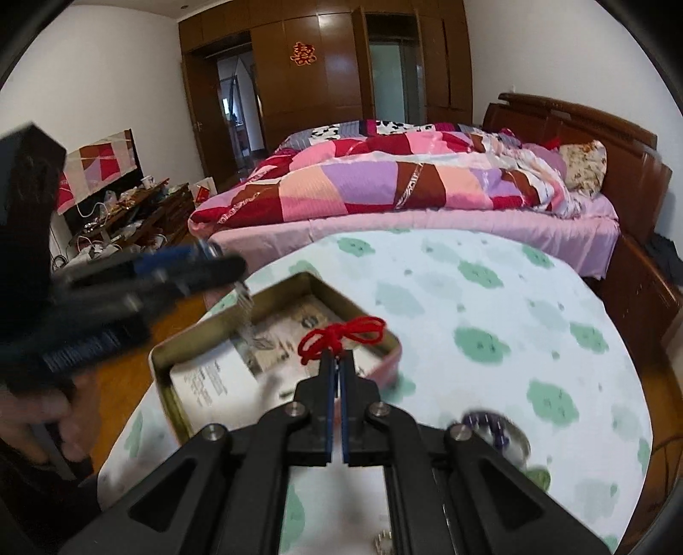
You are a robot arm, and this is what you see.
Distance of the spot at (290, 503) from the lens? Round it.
0.15 meters
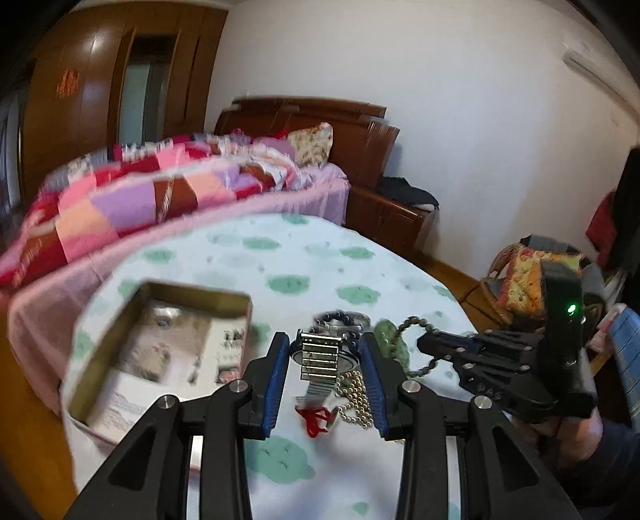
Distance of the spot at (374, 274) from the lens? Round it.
0.43 meters
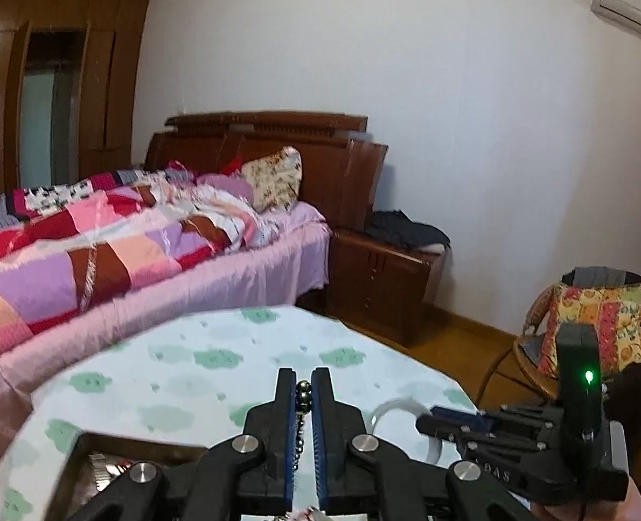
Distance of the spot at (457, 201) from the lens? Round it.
1.65 meters
